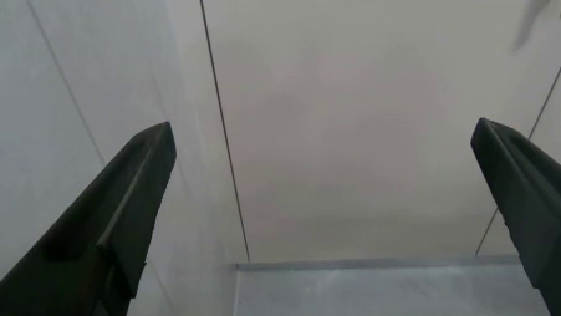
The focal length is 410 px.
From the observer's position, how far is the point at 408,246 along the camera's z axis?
0.66m

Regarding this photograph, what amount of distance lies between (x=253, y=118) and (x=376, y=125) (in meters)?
0.15

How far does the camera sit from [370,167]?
0.53m

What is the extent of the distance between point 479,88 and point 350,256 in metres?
0.35

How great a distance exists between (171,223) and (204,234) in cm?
13.6

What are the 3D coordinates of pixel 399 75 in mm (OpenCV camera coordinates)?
(128, -89, 428)

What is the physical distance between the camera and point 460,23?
387 millimetres

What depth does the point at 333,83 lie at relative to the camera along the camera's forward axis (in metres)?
0.43

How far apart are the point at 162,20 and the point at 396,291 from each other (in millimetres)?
620

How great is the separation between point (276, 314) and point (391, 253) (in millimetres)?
229

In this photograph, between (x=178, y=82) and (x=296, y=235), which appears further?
(x=296, y=235)

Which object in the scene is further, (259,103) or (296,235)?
(296,235)

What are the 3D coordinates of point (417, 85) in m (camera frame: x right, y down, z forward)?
(0.151, -0.080, 0.438)

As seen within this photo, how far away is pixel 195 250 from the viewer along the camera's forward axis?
0.47 m

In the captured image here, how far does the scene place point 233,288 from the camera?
0.72 metres

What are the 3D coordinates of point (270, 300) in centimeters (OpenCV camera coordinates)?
(-1.8, 25.9, 73.6)

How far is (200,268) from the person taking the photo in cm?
49.9

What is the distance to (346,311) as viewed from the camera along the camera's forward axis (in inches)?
28.18

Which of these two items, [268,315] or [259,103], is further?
[268,315]

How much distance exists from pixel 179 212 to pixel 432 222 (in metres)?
0.39

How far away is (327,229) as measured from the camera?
2.033 feet
